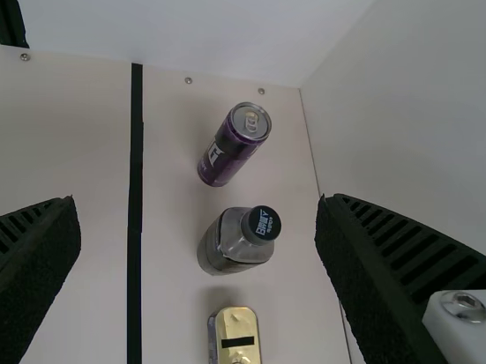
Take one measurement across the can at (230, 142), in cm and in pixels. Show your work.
Actual span ≈ 5.3 cm
Opposite edges: (217, 131), (248, 158)
Span in pixels = sqrt((248 - 217)^2 + (158 - 131)^2) = 41 px
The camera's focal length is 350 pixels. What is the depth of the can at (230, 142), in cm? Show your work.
Distance = focal length * actual span / span in pixels = 350 * 5.3 / 41 = 45.2 cm
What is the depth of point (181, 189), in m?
0.53
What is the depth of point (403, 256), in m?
0.07
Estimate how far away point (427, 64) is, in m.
0.42
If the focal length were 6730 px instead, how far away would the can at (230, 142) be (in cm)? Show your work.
Distance = focal length * actual span / span in pixels = 6730 * 5.3 / 41 = 870.0 cm
